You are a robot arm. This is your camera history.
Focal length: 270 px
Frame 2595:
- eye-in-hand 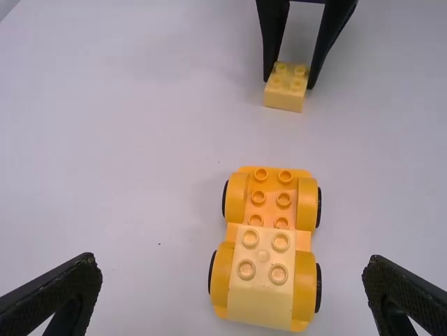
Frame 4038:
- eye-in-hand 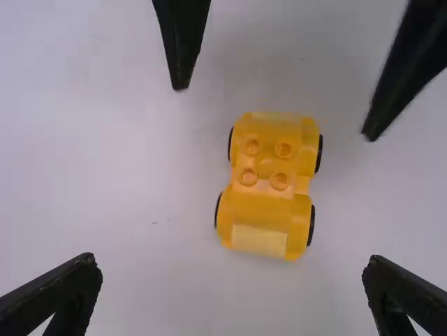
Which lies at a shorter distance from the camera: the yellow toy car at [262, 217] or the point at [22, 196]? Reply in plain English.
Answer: The yellow toy car at [262, 217] is closer to the camera.
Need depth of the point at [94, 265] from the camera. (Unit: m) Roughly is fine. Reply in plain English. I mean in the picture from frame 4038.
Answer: Close to 0.09 m.
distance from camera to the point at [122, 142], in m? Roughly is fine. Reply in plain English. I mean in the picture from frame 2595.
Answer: I'd estimate 0.24 m.
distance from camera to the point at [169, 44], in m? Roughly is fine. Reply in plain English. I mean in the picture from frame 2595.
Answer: About 0.30 m from the camera.
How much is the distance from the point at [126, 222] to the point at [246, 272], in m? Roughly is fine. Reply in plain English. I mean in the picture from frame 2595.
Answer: I'd say 0.11 m.
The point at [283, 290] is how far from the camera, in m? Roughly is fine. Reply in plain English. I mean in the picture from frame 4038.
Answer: The camera is 0.18 m from the point at [283, 290].
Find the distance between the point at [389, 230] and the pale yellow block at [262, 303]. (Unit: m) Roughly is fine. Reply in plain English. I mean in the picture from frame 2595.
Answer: Roughly 0.10 m.
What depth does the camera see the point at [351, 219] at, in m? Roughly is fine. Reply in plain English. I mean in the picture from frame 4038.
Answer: I'd estimate 0.18 m.
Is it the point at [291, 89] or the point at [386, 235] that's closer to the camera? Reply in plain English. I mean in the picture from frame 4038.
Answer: Pretty sure it's the point at [386, 235].
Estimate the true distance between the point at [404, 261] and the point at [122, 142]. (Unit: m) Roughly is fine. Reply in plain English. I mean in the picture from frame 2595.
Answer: Around 0.23 m, point to point.
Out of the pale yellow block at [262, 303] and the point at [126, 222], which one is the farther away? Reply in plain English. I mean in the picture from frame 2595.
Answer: My answer is the point at [126, 222].
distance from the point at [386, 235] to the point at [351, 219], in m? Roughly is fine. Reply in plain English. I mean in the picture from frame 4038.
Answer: It comes to 0.02 m.
